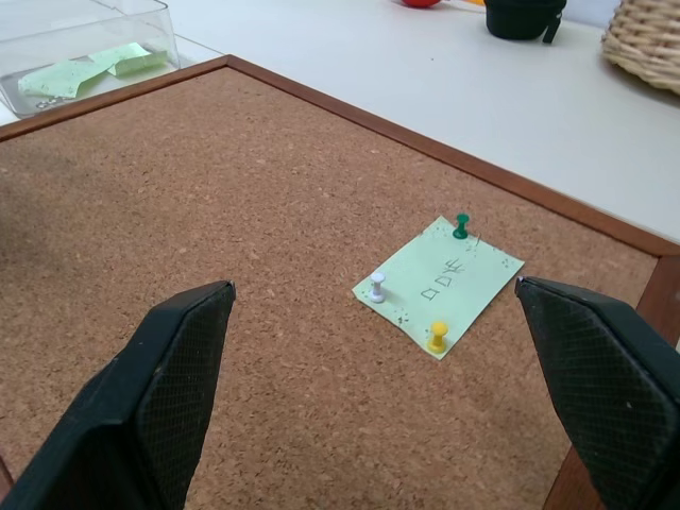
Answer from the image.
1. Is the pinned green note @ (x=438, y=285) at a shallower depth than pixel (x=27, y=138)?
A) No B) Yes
B
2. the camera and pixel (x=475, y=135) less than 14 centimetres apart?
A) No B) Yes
A
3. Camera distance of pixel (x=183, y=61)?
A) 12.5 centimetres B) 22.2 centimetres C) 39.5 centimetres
C
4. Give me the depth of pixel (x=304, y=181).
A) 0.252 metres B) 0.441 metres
A
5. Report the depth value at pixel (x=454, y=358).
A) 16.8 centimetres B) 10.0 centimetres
A
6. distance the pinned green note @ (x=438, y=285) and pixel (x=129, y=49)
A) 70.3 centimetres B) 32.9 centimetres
B
